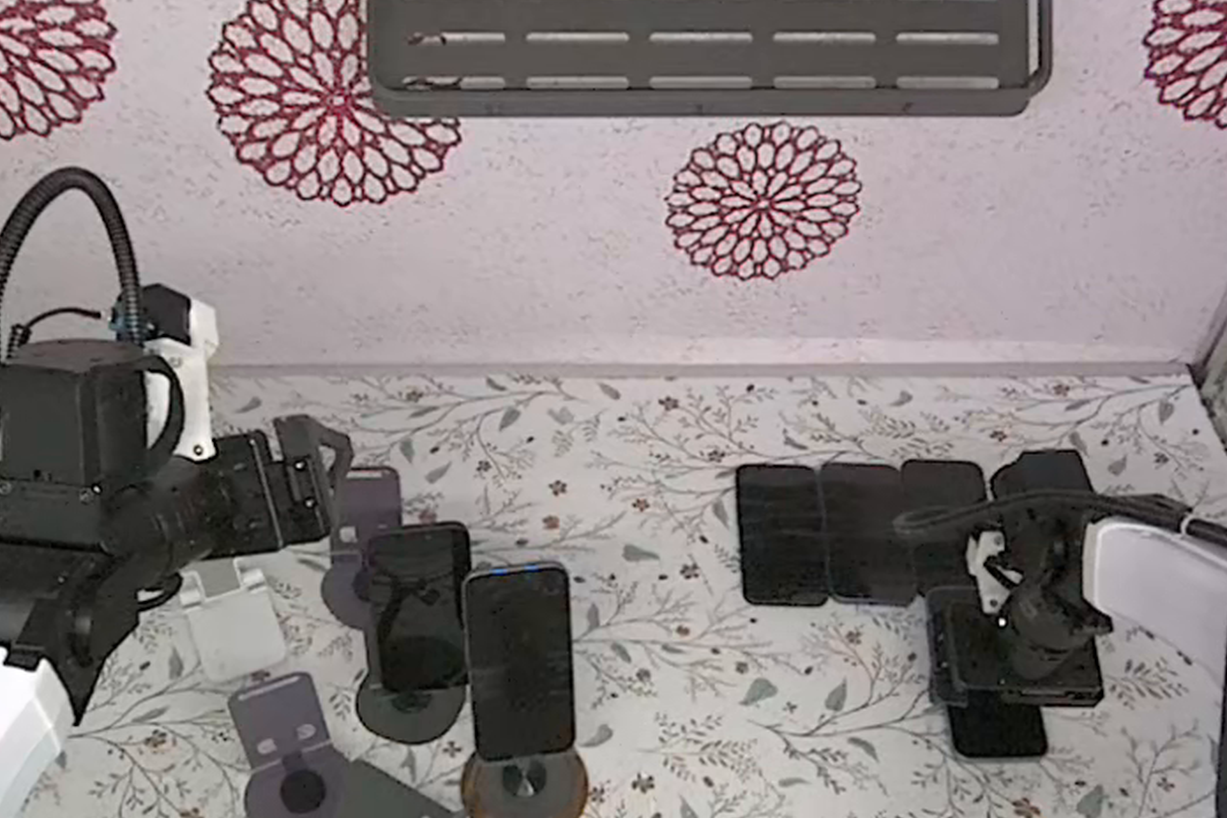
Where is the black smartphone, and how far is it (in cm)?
(782, 553), 110.2 cm
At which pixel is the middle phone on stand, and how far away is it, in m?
(525, 617), 0.858 m
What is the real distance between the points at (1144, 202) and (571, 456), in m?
0.549
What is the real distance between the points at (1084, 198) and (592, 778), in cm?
66.6
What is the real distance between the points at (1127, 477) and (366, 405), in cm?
69.0
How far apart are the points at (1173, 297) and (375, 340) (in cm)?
75.5
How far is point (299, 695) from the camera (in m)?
0.890
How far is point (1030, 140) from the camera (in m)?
1.104
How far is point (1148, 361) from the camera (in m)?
1.280
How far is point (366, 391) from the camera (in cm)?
122.9
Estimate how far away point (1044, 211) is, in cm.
116.0
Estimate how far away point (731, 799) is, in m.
0.965
